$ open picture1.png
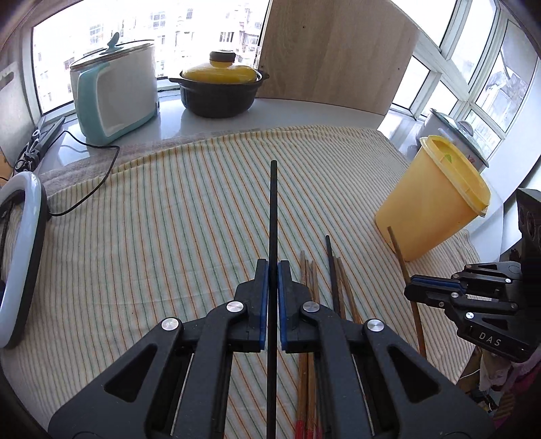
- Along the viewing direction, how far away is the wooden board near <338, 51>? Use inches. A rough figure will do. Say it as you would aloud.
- Sixteen inches.
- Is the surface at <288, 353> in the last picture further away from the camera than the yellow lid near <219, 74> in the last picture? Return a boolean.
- False
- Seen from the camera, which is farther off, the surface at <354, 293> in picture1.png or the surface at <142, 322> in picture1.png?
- The surface at <354, 293> in picture1.png.
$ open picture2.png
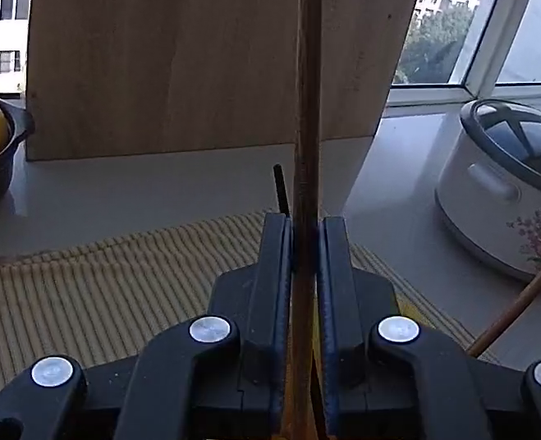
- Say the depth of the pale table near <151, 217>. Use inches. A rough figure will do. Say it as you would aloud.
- Twenty-one inches.
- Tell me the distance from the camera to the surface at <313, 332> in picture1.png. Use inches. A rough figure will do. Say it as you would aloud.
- Three inches.
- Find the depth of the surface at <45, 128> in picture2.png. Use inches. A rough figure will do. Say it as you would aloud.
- Twenty-one inches.
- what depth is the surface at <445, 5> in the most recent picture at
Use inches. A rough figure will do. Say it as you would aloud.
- Thirty-seven inches.
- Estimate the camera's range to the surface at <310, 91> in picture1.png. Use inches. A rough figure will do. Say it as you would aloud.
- Nineteen inches.
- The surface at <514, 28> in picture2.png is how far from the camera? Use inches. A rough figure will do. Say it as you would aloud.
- Forty inches.
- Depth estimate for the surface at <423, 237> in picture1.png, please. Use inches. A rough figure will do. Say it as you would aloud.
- Eight inches.
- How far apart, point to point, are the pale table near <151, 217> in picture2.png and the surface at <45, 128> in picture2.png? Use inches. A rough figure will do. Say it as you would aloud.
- Six inches.
